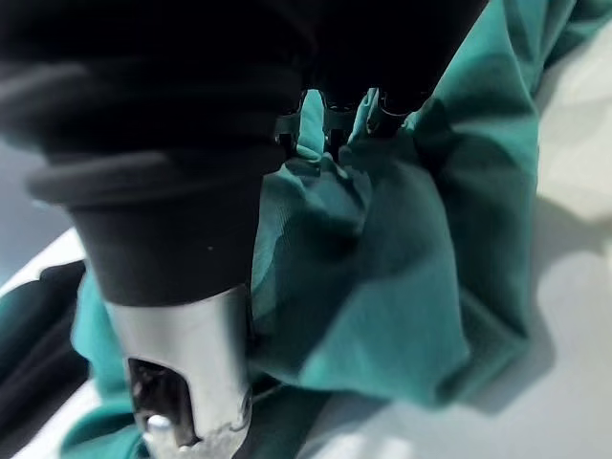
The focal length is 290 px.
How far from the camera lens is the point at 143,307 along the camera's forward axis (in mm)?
61

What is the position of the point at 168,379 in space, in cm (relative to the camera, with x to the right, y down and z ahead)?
(-3.1, 3.4, 7.0)

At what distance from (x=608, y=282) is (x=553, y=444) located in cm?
6.1

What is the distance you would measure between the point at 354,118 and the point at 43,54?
0.087m

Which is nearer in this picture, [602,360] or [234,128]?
[234,128]

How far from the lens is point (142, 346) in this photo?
0.064 meters

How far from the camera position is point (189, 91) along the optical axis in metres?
0.049

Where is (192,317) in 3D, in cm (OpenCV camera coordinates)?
(-2.3, 1.7, 6.4)

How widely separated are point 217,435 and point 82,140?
0.077m

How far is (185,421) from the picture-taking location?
7.5 cm

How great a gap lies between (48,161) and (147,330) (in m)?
0.037

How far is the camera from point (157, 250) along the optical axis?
5.6cm

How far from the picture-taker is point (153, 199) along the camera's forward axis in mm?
51

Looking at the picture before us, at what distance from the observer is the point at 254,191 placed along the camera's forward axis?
61mm

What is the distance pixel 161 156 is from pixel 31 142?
0.019 metres

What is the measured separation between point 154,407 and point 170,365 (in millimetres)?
13

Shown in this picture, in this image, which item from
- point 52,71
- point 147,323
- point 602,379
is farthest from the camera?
point 602,379

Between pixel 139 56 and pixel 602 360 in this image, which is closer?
pixel 139 56

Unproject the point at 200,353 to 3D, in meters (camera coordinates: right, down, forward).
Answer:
(-0.023, 0.026, 0.068)

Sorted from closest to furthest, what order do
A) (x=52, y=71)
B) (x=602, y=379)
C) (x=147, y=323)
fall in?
1. (x=52, y=71)
2. (x=147, y=323)
3. (x=602, y=379)

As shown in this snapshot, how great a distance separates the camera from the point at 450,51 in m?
0.076

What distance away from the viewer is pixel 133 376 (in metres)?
0.068

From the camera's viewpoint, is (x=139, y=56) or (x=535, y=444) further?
(x=535, y=444)
